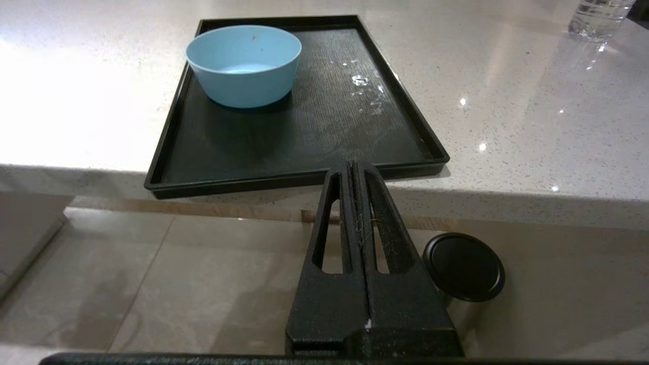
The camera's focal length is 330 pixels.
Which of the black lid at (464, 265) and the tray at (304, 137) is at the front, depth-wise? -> Going with the tray.
